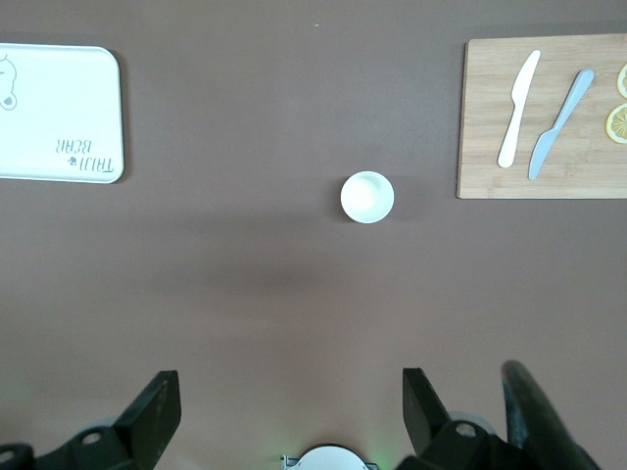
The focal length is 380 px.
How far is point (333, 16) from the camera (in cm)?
58.3
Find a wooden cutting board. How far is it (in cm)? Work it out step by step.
Location: (544, 117)
Endpoints: (541, 37), (541, 198)
Apparent size = 198 − 37 = 161 px
Physical size ≈ 23.9 cm
Depth = focal length × physical size ÷ apparent size = 380 × 23.9 ÷ 161 = 56.4 cm
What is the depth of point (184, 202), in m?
0.66
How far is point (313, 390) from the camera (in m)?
0.71
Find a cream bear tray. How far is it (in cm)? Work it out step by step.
Location: (59, 112)
Endpoints: (63, 45), (63, 181)
Apparent size = 181 − 45 = 136 px
Physical size ≈ 22.4 cm
Depth = focal length × physical size ÷ apparent size = 380 × 22.4 ÷ 136 = 62.6 cm
